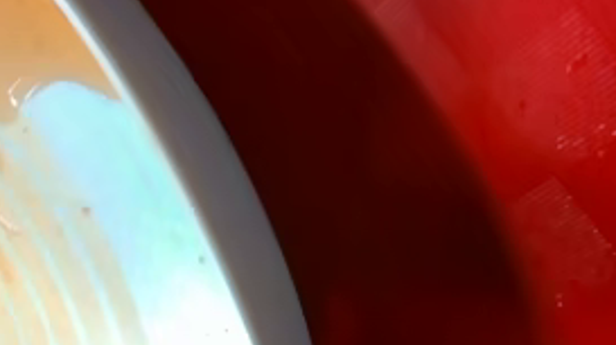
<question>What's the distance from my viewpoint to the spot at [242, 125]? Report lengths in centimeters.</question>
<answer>9.4</answer>
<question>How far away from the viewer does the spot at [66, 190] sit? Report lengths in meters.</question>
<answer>0.105</answer>
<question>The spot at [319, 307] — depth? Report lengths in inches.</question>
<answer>3.9</answer>
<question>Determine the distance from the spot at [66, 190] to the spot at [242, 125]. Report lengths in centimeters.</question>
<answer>2.9</answer>
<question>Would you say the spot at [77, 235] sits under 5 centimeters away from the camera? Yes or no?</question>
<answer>no</answer>
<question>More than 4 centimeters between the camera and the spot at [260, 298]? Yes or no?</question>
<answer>yes</answer>
